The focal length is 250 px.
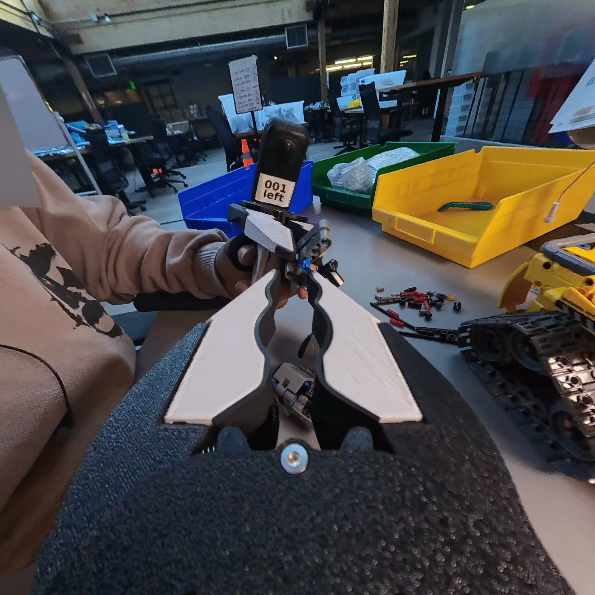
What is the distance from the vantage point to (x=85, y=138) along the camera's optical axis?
2676 mm

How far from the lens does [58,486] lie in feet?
0.617

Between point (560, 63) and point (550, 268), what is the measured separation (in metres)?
5.367

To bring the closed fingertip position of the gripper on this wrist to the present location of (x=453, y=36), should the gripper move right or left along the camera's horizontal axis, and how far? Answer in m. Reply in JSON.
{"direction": "right", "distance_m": 2.810}

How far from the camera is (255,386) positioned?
71mm

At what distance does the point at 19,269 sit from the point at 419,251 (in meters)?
0.488

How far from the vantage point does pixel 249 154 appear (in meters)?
2.530

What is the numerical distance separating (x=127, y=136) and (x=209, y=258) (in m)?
4.835

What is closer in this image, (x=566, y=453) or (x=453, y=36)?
(x=566, y=453)

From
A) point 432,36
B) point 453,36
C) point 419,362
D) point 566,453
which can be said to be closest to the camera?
point 419,362

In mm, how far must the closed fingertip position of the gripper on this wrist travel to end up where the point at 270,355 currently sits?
156

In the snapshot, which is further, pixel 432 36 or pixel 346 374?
pixel 432 36

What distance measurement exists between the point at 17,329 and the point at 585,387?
1.276ft

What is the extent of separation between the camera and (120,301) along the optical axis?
1.246 feet

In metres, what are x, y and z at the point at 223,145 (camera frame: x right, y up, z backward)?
(-0.824, 1.694, -2.782)

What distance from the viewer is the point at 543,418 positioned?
18.9cm

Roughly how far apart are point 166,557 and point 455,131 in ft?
22.047

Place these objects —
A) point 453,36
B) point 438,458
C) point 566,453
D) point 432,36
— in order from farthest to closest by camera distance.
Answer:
point 432,36 > point 453,36 > point 566,453 > point 438,458

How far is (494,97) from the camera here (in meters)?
4.171

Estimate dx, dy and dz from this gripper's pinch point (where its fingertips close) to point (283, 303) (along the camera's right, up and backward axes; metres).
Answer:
(-0.016, -0.022, -0.133)

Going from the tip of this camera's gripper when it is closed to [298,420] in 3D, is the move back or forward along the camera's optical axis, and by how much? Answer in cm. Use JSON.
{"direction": "forward", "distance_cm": 6.7}

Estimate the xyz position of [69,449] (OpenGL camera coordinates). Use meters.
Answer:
(-0.182, -0.121, -0.199)

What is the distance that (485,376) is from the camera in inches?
8.84

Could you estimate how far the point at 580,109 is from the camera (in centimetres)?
26.4

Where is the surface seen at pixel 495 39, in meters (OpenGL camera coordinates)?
(3.072, 3.999, -3.870)

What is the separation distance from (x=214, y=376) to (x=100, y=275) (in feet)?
1.190

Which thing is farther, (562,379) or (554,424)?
(554,424)
